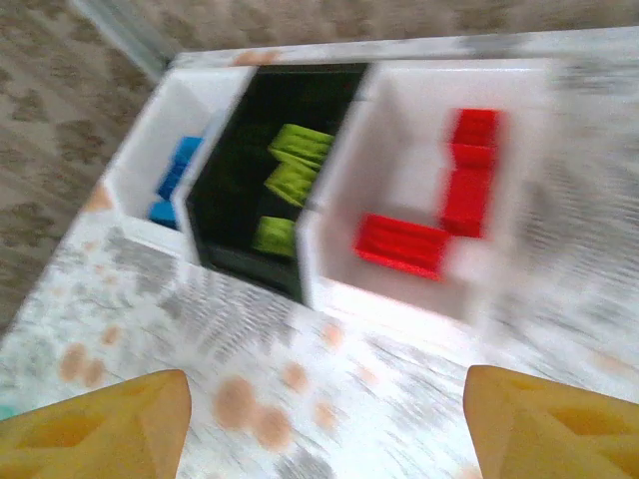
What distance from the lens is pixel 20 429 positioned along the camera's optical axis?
64mm

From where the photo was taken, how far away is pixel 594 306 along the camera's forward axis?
0.767ft

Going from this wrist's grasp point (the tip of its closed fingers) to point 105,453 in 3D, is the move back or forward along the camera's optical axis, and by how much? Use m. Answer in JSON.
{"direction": "back", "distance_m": 0.033}

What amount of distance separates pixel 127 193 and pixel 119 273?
3.96 inches

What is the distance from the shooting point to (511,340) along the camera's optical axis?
24.5 cm

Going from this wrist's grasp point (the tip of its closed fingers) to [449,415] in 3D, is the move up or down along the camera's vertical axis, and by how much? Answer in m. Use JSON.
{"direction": "down", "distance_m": 0.075}

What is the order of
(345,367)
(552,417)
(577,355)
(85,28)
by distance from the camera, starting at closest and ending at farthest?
(552,417)
(577,355)
(345,367)
(85,28)

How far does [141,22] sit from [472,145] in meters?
0.549

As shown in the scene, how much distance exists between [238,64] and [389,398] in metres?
0.444

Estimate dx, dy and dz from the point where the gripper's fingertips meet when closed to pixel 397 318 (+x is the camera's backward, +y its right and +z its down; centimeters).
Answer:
(-14.8, 4.5, 1.4)

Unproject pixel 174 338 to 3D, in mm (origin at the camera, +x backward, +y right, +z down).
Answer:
(-362, -138, 93)

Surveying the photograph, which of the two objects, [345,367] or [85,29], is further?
[85,29]

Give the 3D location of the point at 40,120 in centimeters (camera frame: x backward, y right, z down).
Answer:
(-52.7, -38.6, -16.3)

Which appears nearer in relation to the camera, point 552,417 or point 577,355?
point 552,417

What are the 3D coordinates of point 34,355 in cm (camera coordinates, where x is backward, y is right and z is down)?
(-43.9, -32.8, 13.3)

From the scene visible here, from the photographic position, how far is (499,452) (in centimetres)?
7.7

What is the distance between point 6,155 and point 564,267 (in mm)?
638

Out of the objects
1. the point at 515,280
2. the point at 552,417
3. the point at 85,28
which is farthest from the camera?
the point at 85,28

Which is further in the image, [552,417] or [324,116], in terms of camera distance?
[324,116]

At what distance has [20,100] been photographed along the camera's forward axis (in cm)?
50.5

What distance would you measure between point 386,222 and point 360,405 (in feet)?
0.427

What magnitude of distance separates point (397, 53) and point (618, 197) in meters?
0.243

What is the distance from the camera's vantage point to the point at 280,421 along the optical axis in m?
0.287

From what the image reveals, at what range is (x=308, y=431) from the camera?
0.276 metres

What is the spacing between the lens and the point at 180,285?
38.7 centimetres

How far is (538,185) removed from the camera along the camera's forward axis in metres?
0.278

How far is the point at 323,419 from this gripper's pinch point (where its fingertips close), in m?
0.203
